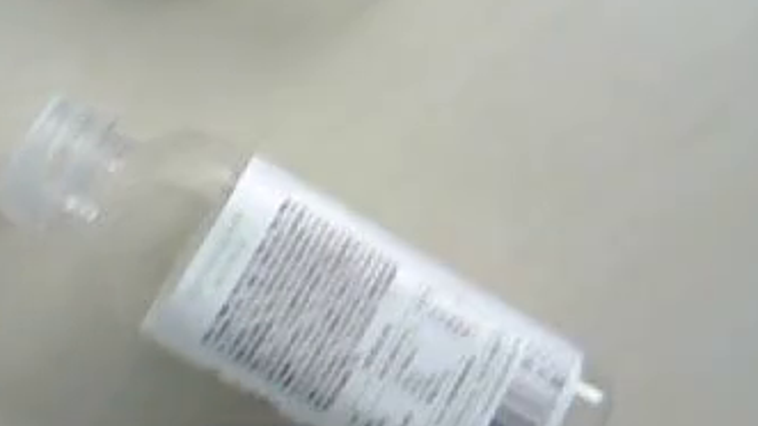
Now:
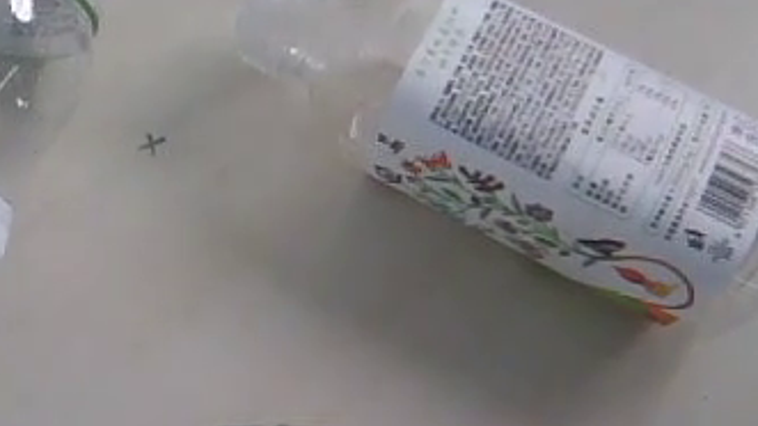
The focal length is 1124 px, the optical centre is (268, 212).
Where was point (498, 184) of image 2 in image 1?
[273, 404]
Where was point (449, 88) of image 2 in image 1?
[224, 312]
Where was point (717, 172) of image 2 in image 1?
[500, 414]
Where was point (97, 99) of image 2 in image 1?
out of view
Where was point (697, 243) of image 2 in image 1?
out of view
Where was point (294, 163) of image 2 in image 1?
[67, 309]
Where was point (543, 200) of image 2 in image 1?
out of view
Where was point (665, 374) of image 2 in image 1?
out of view
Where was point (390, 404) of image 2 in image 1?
out of view
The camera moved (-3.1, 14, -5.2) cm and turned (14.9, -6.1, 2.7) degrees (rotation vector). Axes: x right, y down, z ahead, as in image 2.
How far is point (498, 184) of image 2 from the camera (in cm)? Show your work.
Match in image 1: (273, 404)
Lens distortion: small
Without the rotation = (273, 404) rotated by (-14.9, 6.1, -2.7) degrees = (417, 726)
Shift in y = 726 - 184 = 542 px
Pixels from centre = 726 - 212 = 514 px
Depth = (focal length × move down - pixels from centre × move ahead) / shift = (1124 × 14 - 514 × (-5.2)) / 542 = (15736 - (-2672.8)) / 542 = 18408.8 / 542 = 34.0 cm
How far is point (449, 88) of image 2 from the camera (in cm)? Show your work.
Match in image 1: (224, 312)
Lens distortion: small
Without the rotation = (224, 312) rotated by (-14.9, 6.1, -2.7) degrees = (358, 621)
Shift in y = 621 - 88 = 533 px
Pixels from centre = 621 - 212 = 409 px
Depth = (focal length × move down - pixels from centre × move ahead) / shift = (1124 × 14 - 409 × (-5.2)) / 533 = (15736 - (-2126.8)) / 533 = 17862.8 / 533 = 33.5 cm
